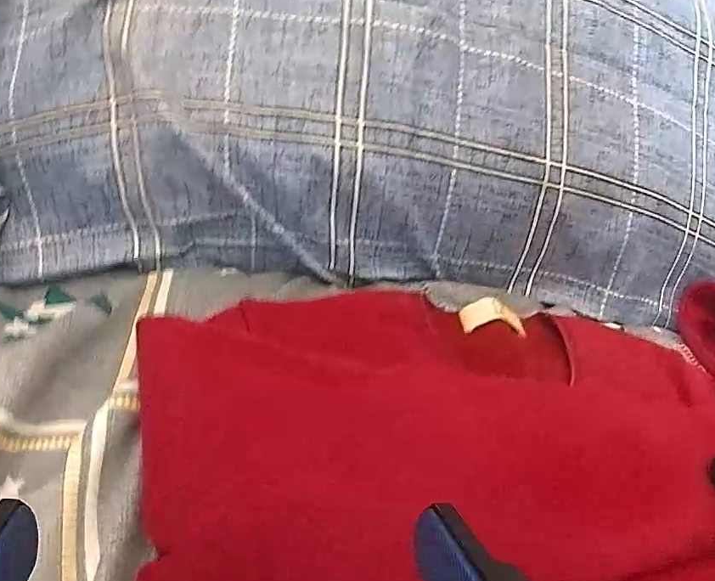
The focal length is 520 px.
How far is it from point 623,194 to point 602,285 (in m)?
0.08

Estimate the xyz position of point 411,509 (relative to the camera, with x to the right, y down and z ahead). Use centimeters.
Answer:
(2.3, 7.9, 18.2)

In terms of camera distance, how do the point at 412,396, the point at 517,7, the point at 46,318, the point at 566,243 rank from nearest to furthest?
the point at 412,396
the point at 46,318
the point at 517,7
the point at 566,243

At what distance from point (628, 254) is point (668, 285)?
6.7 centimetres

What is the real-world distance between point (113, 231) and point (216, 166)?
0.284 feet

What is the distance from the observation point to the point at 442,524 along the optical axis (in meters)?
0.10

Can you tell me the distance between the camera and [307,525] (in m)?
0.17

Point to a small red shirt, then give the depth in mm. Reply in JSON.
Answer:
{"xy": [403, 482], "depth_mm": 191}

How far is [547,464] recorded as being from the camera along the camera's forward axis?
0.711 ft

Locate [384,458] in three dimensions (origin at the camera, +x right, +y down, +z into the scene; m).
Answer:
(0.012, 0.065, 0.200)

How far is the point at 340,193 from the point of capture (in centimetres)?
34.2

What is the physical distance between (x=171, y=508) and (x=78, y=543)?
4.5 cm

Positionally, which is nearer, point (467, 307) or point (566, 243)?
point (467, 307)

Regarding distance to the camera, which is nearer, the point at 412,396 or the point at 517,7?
the point at 412,396

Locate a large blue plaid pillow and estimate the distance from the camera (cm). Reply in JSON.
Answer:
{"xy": [361, 100], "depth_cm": 32.7}

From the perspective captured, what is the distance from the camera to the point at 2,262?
1.017ft

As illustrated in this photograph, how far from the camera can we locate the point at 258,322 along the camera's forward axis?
0.905 feet

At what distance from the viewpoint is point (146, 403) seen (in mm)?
206

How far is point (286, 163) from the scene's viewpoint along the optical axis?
1.070 feet
